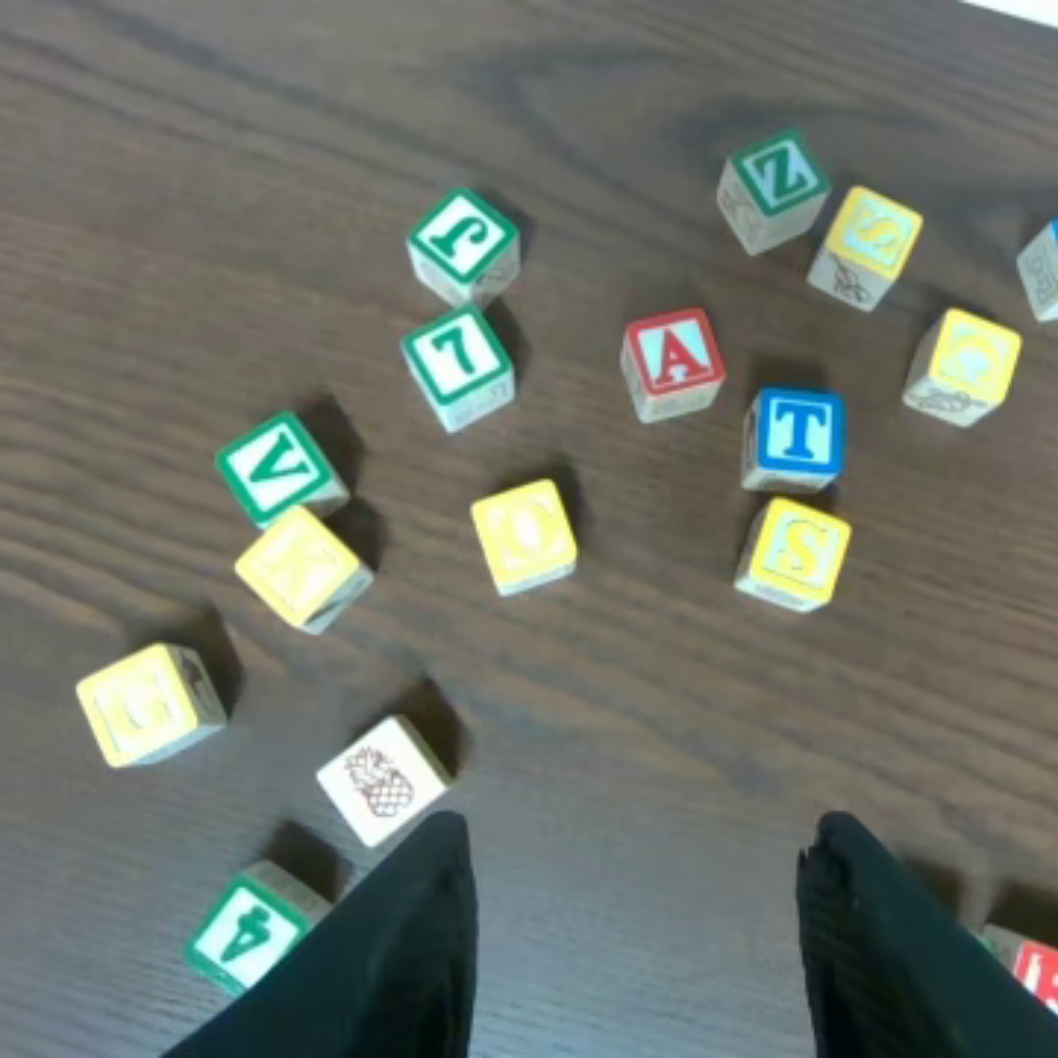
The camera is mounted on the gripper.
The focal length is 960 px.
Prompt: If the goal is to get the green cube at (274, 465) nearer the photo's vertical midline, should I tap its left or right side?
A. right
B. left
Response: B

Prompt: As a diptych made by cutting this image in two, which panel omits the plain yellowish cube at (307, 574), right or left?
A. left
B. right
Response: B

